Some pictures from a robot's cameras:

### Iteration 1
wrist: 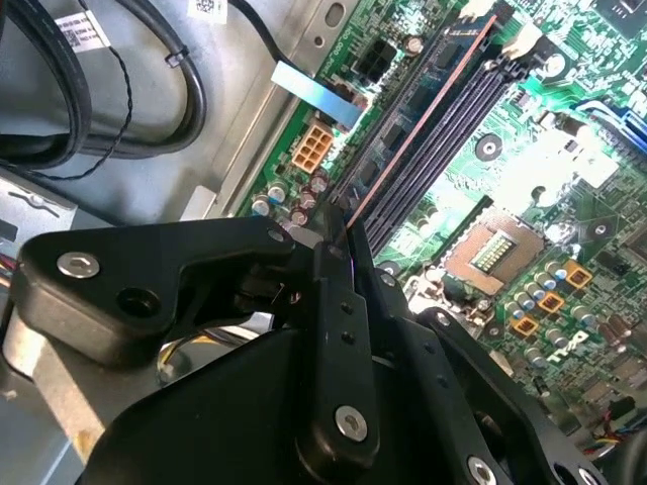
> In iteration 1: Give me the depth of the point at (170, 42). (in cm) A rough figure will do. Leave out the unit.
16

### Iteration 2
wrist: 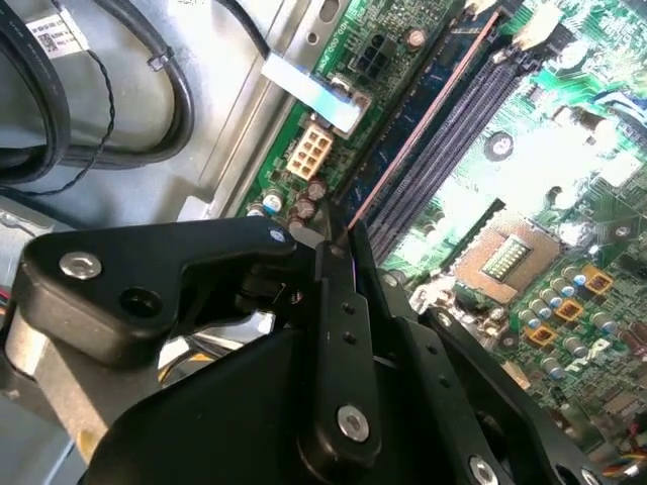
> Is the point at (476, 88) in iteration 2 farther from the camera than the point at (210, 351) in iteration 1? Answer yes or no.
no
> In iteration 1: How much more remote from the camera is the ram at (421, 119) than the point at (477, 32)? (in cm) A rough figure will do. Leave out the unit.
2
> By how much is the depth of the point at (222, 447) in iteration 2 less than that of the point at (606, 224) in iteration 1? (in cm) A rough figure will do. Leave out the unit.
14
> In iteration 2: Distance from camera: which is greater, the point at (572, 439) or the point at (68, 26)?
point at (572, 439)
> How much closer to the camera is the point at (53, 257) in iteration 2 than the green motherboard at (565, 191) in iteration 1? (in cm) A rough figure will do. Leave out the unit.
12
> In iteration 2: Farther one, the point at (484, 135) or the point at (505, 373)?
point at (484, 135)
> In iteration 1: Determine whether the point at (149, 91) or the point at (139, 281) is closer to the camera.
point at (139, 281)
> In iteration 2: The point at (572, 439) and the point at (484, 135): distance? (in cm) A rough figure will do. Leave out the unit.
18
